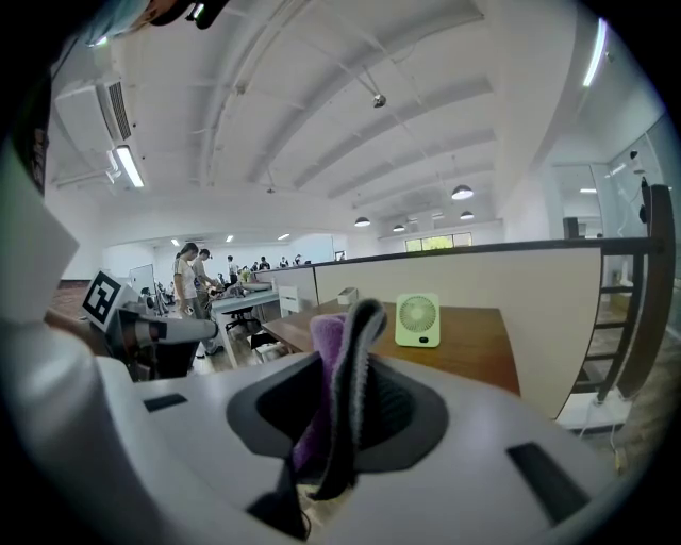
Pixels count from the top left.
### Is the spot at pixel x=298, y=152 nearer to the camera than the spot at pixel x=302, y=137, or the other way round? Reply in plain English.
Of the spot at pixel x=302, y=137 and the spot at pixel x=298, y=152, nearest the camera position is the spot at pixel x=302, y=137.

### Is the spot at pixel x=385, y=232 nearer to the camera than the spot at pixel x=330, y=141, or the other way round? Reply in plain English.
Of the spot at pixel x=330, y=141 and the spot at pixel x=385, y=232, nearest the camera position is the spot at pixel x=330, y=141.

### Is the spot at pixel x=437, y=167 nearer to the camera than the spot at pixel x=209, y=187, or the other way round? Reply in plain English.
Of the spot at pixel x=209, y=187 and the spot at pixel x=437, y=167, nearest the camera position is the spot at pixel x=209, y=187.

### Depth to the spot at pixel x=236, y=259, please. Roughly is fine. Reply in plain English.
From the viewpoint of this photo, the spot at pixel x=236, y=259 is 5.0 meters away.

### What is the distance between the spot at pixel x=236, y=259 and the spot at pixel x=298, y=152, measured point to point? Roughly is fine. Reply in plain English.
The distance of the spot at pixel x=236, y=259 from the spot at pixel x=298, y=152 is about 4.0 meters.

